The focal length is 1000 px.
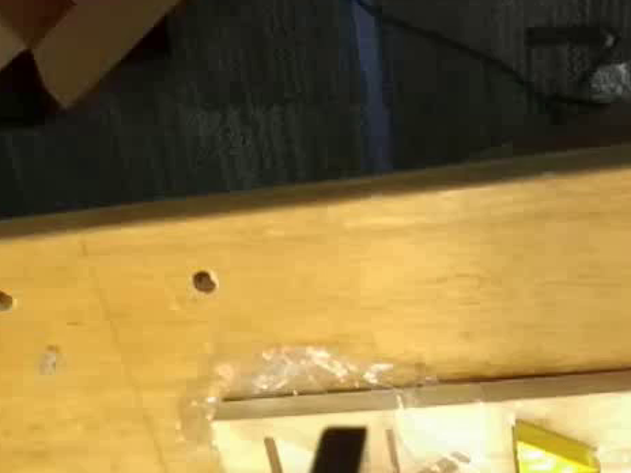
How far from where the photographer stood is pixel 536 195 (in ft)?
1.132

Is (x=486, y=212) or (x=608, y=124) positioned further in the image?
(x=608, y=124)

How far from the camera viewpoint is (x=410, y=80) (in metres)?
1.245

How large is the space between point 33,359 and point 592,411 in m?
0.220

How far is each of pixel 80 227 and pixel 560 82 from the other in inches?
36.80

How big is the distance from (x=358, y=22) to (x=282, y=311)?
2.922 feet

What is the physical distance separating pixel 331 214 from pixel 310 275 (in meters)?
0.027

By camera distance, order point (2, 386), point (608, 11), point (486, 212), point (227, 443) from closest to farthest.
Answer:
point (486, 212) → point (227, 443) → point (2, 386) → point (608, 11)

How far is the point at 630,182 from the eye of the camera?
1.106 ft

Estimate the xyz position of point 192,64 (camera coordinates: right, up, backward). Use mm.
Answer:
(-146, 209, -1282)

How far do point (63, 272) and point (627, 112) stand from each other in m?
0.960

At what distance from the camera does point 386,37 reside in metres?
1.227

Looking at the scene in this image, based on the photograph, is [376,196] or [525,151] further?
[525,151]

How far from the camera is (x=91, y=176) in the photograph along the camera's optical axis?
1373mm

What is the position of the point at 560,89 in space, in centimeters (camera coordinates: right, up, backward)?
(30.2, 18.2, -121.7)

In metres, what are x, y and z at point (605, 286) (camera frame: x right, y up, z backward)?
(0.107, -0.018, -0.356)

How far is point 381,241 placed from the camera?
1.191 ft

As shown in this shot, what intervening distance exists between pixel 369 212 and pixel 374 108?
92.2 cm

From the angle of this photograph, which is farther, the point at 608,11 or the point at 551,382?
the point at 608,11

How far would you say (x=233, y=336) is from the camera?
0.390 metres

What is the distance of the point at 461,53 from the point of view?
1219 mm

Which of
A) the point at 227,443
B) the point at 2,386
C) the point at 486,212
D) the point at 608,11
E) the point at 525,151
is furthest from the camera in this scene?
the point at 525,151

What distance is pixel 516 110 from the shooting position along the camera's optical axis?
123.8 cm
